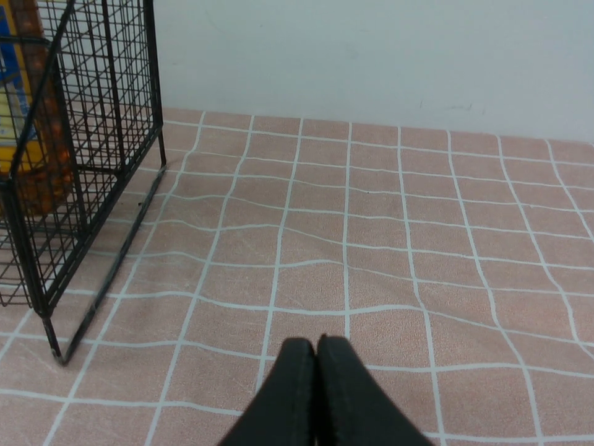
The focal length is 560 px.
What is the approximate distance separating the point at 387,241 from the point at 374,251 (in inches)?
0.70

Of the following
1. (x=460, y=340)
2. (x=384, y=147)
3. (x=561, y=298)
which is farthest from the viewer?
(x=384, y=147)

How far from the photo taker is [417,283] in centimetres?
38.2

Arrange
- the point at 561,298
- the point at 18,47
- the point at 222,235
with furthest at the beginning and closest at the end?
the point at 222,235 > the point at 561,298 > the point at 18,47

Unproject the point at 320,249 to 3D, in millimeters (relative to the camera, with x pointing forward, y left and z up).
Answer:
(407, -17, -20)

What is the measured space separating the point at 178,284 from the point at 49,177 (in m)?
0.10

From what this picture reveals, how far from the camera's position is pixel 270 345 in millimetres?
325

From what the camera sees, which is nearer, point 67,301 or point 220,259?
point 67,301

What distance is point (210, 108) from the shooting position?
60.4 centimetres

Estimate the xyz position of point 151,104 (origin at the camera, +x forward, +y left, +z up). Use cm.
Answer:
(46.7, 12.0, 9.7)

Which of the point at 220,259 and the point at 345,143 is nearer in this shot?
the point at 220,259

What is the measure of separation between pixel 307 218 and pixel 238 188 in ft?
0.24

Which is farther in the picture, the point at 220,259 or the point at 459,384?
the point at 220,259

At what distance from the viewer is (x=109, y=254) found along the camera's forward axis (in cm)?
38.8

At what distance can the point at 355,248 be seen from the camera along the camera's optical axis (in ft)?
1.35

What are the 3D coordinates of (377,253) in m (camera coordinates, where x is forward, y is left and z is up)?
(0.407, -0.059, -0.022)

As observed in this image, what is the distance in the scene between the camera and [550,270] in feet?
1.32

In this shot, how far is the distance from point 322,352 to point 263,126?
49.1cm

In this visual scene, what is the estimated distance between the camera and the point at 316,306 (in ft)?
1.17

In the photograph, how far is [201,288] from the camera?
1.194ft

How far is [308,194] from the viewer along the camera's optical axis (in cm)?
47.3

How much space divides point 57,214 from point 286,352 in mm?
317

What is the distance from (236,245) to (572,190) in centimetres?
30.7
